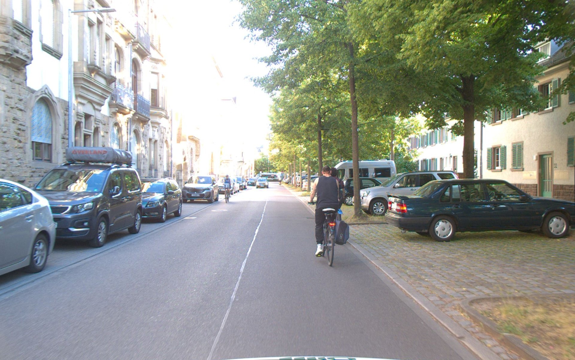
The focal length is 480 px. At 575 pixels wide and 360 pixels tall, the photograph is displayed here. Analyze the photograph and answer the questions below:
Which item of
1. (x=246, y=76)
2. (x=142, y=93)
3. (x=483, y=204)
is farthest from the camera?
(x=142, y=93)

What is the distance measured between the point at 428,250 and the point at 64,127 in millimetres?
13659

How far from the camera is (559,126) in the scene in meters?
23.8

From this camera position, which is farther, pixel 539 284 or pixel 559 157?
pixel 559 157

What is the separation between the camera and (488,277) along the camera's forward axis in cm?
744

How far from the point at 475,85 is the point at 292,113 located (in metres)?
9.97

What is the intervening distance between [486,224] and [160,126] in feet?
81.6

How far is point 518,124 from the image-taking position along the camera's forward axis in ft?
90.8

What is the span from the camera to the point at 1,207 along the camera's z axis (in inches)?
269

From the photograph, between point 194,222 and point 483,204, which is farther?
point 194,222

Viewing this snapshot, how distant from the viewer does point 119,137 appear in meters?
24.5

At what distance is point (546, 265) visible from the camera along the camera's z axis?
8.16 meters

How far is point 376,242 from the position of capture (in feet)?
37.4

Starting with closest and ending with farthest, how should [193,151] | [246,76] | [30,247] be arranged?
1. [30,247]
2. [246,76]
3. [193,151]

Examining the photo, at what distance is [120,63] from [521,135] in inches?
873

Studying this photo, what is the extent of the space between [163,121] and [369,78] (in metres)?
19.9

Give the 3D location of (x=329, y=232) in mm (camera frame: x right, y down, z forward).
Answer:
(681, 949, 8763)

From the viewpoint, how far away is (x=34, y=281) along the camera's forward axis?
7394 mm

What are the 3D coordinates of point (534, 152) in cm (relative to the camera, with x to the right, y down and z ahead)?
(1302, -125, 2602)

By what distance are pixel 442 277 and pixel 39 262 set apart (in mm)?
6515

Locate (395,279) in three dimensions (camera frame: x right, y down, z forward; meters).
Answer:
(1.65, 1.55, 7.71)

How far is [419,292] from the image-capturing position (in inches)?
264
